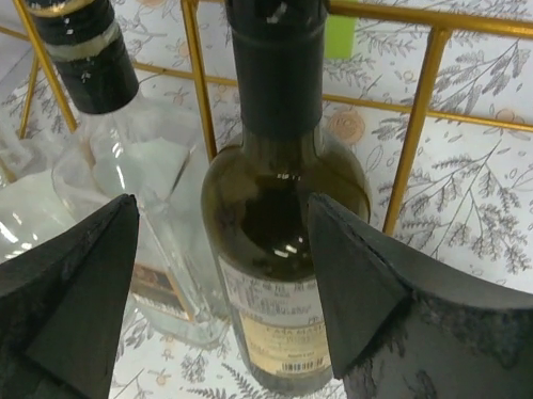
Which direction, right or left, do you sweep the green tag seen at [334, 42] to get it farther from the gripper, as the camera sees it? right
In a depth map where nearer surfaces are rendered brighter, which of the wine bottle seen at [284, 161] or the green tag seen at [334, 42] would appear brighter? the wine bottle
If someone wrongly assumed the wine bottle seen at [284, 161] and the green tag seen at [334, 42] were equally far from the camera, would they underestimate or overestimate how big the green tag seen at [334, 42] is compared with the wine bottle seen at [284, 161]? underestimate
